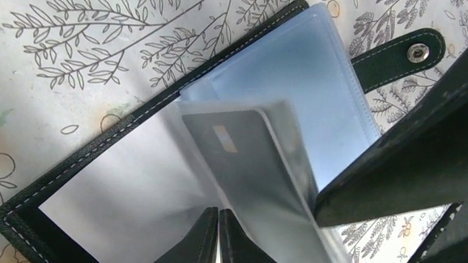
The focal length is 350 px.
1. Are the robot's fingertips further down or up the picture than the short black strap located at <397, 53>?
The robot's fingertips are further down in the picture.
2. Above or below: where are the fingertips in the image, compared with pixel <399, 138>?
In the image, the fingertips are below pixel <399, 138>.
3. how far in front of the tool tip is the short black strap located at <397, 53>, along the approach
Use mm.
96 millimetres.
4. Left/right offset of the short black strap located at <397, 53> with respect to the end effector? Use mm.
101 millimetres right, more or less.
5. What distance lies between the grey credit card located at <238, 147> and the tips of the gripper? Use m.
That's about 0.041 metres.
